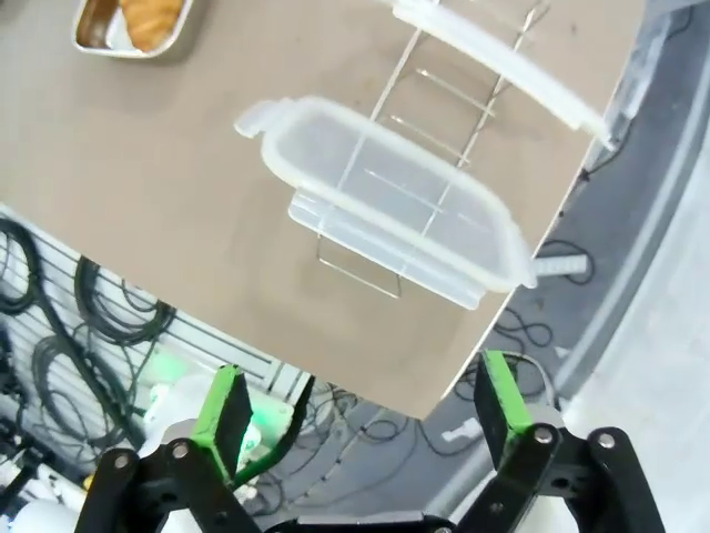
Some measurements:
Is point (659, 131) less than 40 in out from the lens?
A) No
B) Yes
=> A
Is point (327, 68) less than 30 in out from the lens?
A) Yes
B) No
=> A
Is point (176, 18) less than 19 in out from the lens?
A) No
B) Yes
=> B
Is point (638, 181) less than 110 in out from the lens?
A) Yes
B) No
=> A
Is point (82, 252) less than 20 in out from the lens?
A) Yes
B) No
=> A
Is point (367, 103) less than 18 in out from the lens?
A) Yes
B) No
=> A
